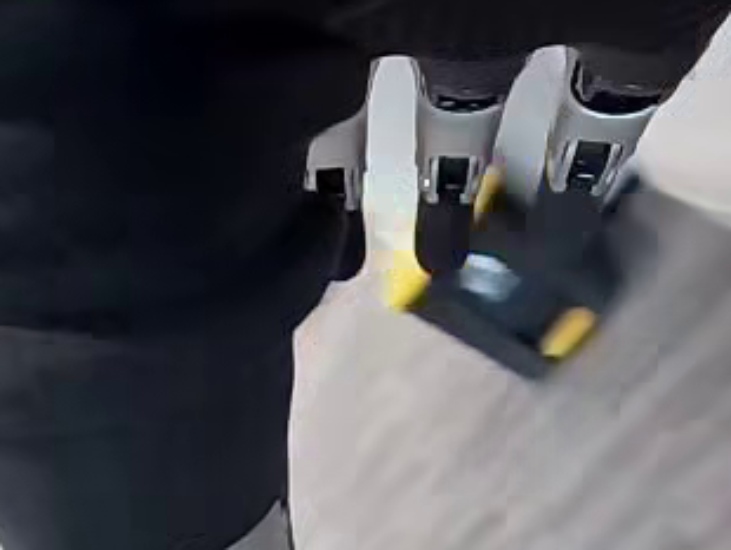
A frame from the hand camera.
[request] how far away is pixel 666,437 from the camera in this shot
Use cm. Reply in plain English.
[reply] Relative to the camera, pixel 666,437 sits at a depth of 111.4 cm.
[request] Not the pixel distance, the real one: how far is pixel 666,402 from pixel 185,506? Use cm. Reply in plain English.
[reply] Going straight from pixel 666,402 to pixel 185,506 covers 114.8 cm.
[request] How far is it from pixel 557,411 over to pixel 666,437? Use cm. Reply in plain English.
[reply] Going straight from pixel 557,411 to pixel 666,437 covers 27.8 cm.
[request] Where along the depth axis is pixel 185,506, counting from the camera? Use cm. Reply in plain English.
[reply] The camera is separated from pixel 185,506 by 14.0 cm.
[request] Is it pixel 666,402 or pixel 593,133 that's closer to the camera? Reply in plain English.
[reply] Out of pixel 666,402 and pixel 593,133, closest to the camera is pixel 593,133.
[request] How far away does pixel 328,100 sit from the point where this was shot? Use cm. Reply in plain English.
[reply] Looking through the camera, pixel 328,100 is about 11.3 cm away.
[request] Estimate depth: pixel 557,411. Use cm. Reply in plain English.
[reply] The camera sees pixel 557,411 at a depth of 137.3 cm.
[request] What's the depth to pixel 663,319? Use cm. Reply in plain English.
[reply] The depth of pixel 663,319 is 124.8 cm.
